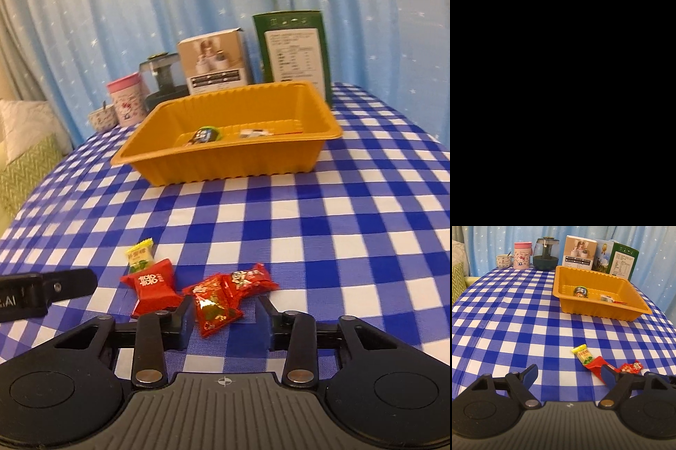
1. What's the camera depth reading for pixel (624, 313)? Report lengths in inches. Reply in plain English.
12.3 inches from the camera.
2. Estimate depth: the orange tray near (609, 312). Report lengths in inches. Reply in plain English.
12.3 inches or so.
3. Guess how far the pink Hello Kitty mug near (522, 255) is from the lens. Report lengths in inches. Reply in plain English.
Looks like 19.4 inches.
4. how much behind the yellow packet near (582, 356) is the white box near (579, 253)
Report lengths in inches. Reply in plain English.
Estimated 9.3 inches.
5. distance camera pixel (543, 265)
Report lengths in inches. Reply in plain English.
Maybe 20.6 inches.
6. Pixel (601, 317): more than 5.3 inches from the lens or not?
yes
7. What is the depth value of the dark jar near (546, 254)? Report lengths in inches. Reply in plain English.
It's about 19.8 inches away.
8. depth from camera for the red square packet near (596, 366)
Report lengths in inches. Reply in plain English.
The red square packet near (596, 366) sits about 8.0 inches away.
